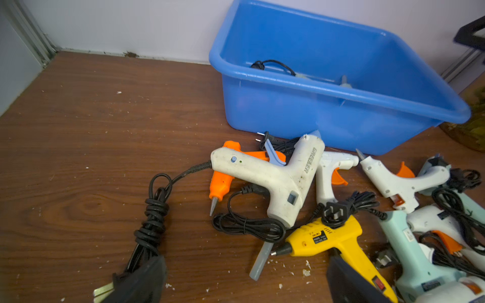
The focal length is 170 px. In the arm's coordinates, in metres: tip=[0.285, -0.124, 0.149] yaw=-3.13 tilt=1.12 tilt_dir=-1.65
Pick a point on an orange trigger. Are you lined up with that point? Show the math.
Orange trigger: pixel (337, 180)
Spot straight below the gripper: (223, 280)
Error right in the image: about 0.185 m
Error up in the image: about 0.134 m
Image right, in the arm's axes = (cos(yaw), sin(yaw)) = (cos(-3.13), sin(-3.13)) = (-1.000, -0.012)
Image up, in the arm's axes = (-sin(yaw), cos(yaw)) = (0.012, -1.000)
Move = error right * image right + error up * image up = 0.185 * (-1.000, -0.012) + 0.134 * (0.012, -1.000) = (-0.183, -0.136) m
Target = tip + move = (0.285, -0.124) + (-0.183, -0.136) = (0.102, -0.260) m
Distance to move = sqrt((-0.183)^2 + (-0.136)^2) = 0.228 m
Lined up (within 0.02 m)? 0.228 >= 0.02, so no
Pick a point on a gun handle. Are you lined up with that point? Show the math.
Gun handle: pixel (352, 255)
Spot straight below the gripper: (223, 280)
Error right in the image: about 0.159 m
Error up in the image: about 0.024 m
Image right, in the arm's axes = (cos(yaw), sin(yaw)) = (cos(-3.13), sin(-3.13)) = (-1.000, -0.012)
Image up, in the arm's axes = (-sin(yaw), cos(yaw)) = (0.012, -1.000)
Move = error right * image right + error up * image up = 0.159 * (-1.000, -0.012) + 0.024 * (0.012, -1.000) = (-0.159, -0.026) m
Target = tip + move = (0.285, -0.124) + (-0.159, -0.026) = (0.126, -0.150) m
Distance to move = sqrt((-0.159)^2 + (-0.026)^2) = 0.161 m
Lined up (within 0.02 m)? 0.161 >= 0.02, so no
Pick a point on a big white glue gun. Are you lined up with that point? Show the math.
Big white glue gun: pixel (287, 181)
Spot straight below the gripper: (223, 280)
Error right in the image: about 0.075 m
Error up in the image: about 0.102 m
Image right, in the arm's axes = (cos(yaw), sin(yaw)) = (cos(-3.13), sin(-3.13)) = (-1.000, -0.012)
Image up, in the arm's axes = (-sin(yaw), cos(yaw)) = (0.012, -1.000)
Move = error right * image right + error up * image up = 0.075 * (-1.000, -0.012) + 0.102 * (0.012, -1.000) = (-0.074, -0.103) m
Target = tip + move = (0.285, -0.124) + (-0.074, -0.103) = (0.211, -0.227) m
Distance to move = sqrt((-0.074)^2 + (-0.103)^2) = 0.127 m
Lined up (within 0.02 m)? 0.127 >= 0.02, so no
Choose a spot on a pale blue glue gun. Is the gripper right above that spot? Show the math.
Pale blue glue gun: pixel (423, 276)
Spot straight below the gripper: (223, 280)
Error right in the image: about 0.244 m
Error up in the image: about 0.003 m
Image right, in the arm's axes = (cos(yaw), sin(yaw)) = (cos(-3.13), sin(-3.13)) = (-1.000, -0.012)
Image up, in the arm's axes = (-sin(yaw), cos(yaw)) = (0.012, -1.000)
Move = error right * image right + error up * image up = 0.244 * (-1.000, -0.012) + 0.003 * (0.012, -1.000) = (-0.244, -0.006) m
Target = tip + move = (0.285, -0.124) + (-0.244, -0.006) = (0.041, -0.130) m
Distance to move = sqrt((-0.244)^2 + (-0.006)^2) = 0.244 m
Lined up (within 0.02 m)? 0.244 >= 0.02, so no
